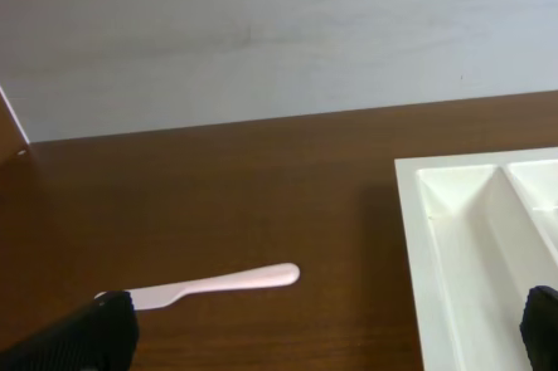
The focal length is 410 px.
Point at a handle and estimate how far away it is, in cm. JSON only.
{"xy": [273, 276], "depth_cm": 33.2}
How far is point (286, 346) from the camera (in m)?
0.277
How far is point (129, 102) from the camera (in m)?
0.606
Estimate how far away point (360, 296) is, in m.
0.307
